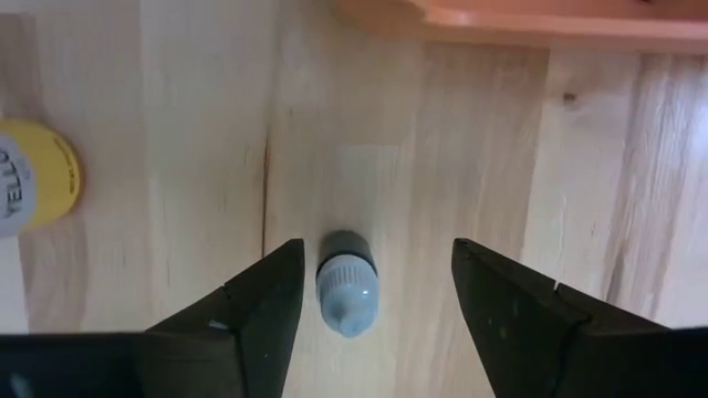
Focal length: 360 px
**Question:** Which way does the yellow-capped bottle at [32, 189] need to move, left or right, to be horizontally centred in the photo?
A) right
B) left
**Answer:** A) right

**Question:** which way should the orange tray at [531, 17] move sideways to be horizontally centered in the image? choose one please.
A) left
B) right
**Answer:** A) left

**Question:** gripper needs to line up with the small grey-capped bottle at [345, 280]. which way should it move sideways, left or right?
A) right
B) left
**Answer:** B) left

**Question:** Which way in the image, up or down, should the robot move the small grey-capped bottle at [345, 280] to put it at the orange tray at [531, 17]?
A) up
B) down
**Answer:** A) up

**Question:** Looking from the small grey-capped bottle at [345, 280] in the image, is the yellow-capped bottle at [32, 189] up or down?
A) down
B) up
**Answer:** B) up

